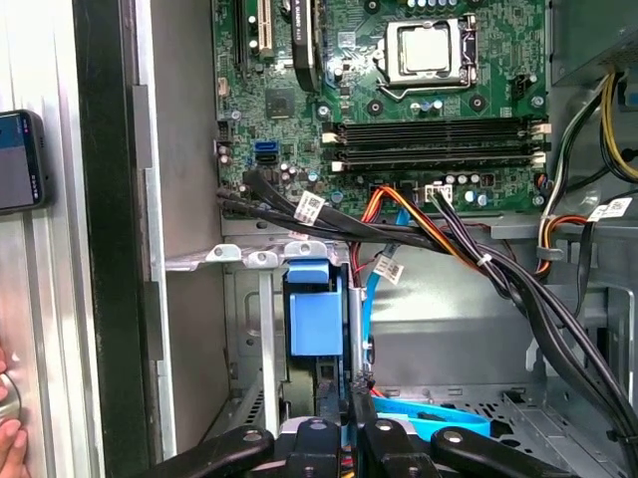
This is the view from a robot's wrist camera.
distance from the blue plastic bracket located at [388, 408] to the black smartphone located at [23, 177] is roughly 12.9 inches
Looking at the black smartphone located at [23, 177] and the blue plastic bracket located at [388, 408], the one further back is the black smartphone.
